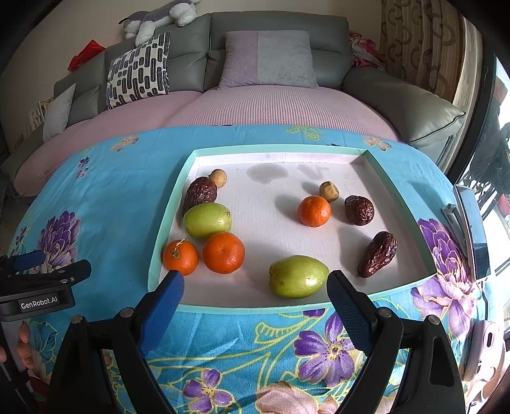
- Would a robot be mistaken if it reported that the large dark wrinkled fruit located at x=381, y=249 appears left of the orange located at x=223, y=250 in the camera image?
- Yes.
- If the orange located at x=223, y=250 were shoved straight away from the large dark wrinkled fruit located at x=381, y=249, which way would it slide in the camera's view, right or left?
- Left.
